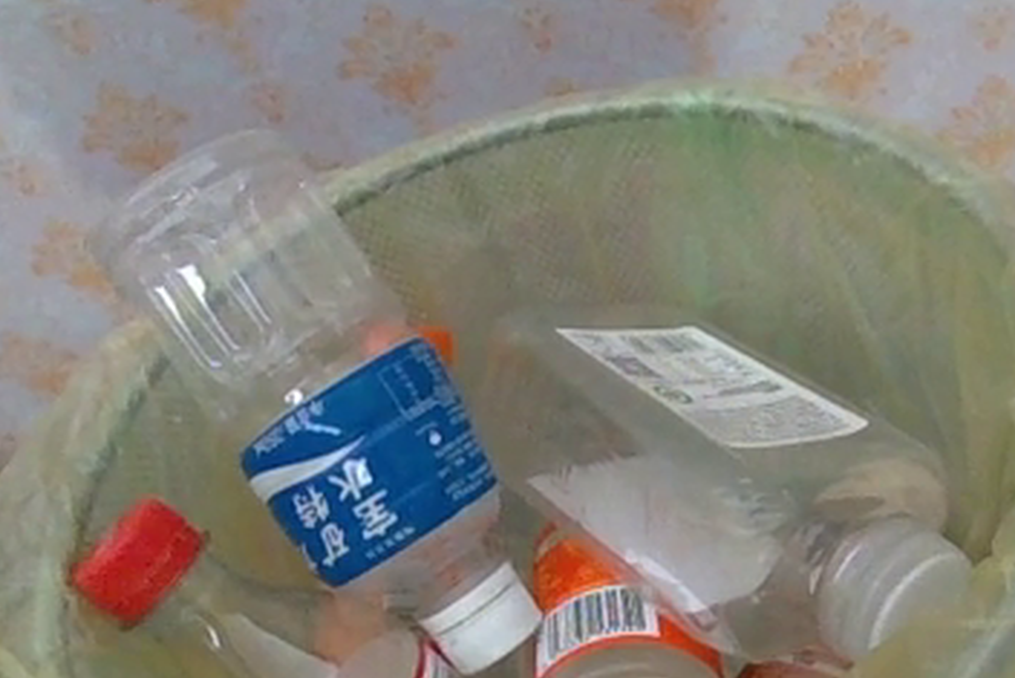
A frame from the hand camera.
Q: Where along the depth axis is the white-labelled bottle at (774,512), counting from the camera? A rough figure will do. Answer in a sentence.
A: Its depth is about 287 millimeters.
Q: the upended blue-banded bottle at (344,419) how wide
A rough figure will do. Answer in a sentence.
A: That'd be about 60 millimeters.
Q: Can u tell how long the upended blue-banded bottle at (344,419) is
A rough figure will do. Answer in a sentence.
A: It's about 158 millimeters long.
